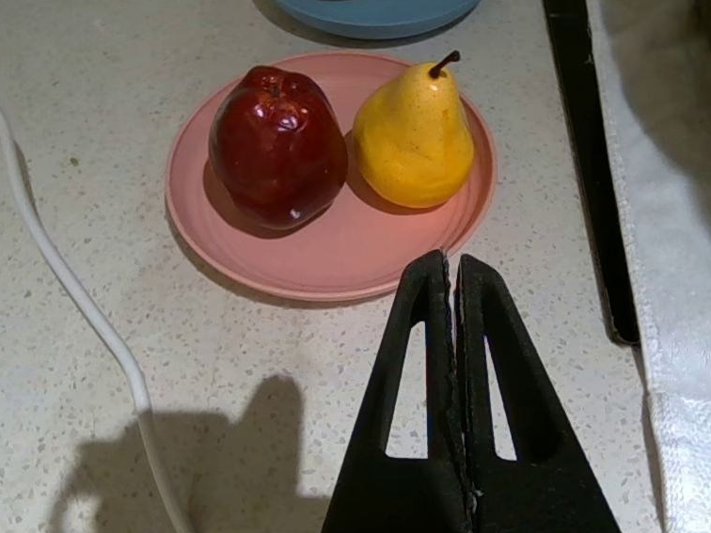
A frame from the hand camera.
**Question:** Direction in the image for moving the apple to the pink plate at (270,271)? Answer up or down.
**Answer:** down

**Question:** Taking the pear as the starting point, is the pink plate at (270,271) up or down in the frame?
**Answer:** down

**Question:** is the pear left or right of the pink plate at (270,271) in this picture?
**Answer:** right

**Question:** To bring the apple to the pear, should the robot move it toward the left or the right side of the image?
**Answer:** right

